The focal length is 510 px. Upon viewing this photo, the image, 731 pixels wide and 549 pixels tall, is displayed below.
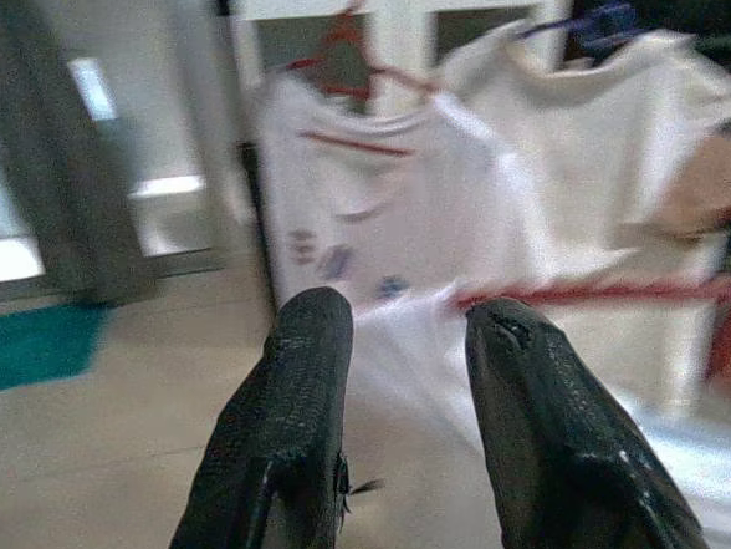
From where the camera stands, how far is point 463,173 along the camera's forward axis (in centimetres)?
48.4

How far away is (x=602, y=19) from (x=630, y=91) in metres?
0.082

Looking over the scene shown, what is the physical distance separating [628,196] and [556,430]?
61.0 cm

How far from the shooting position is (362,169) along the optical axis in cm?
54.9

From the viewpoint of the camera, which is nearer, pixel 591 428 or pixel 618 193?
pixel 591 428

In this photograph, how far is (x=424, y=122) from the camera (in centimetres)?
48.4

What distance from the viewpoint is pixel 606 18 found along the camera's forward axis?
0.535m

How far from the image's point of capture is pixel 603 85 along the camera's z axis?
0.554 meters

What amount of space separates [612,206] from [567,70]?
169 mm

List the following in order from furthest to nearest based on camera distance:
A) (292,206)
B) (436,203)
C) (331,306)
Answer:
(292,206) → (436,203) → (331,306)

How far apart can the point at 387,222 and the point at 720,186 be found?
0.354 metres

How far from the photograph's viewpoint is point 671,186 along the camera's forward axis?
21.85 inches

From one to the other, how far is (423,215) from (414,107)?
0.109m

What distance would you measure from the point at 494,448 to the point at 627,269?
64.5 centimetres

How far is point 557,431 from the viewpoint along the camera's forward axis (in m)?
0.063

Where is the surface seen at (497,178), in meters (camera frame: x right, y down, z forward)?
(0.123, -0.088, 0.468)

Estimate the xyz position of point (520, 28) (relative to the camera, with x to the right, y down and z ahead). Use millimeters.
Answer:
(177, -281, 576)

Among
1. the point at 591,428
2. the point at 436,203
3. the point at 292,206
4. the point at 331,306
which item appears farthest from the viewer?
the point at 292,206

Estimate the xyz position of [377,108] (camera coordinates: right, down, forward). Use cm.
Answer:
(1.3, -16.6, 51.2)

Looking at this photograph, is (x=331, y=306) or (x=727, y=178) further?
(x=727, y=178)

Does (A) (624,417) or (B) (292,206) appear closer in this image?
(A) (624,417)

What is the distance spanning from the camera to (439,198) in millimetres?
510

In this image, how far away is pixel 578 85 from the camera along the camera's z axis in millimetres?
564
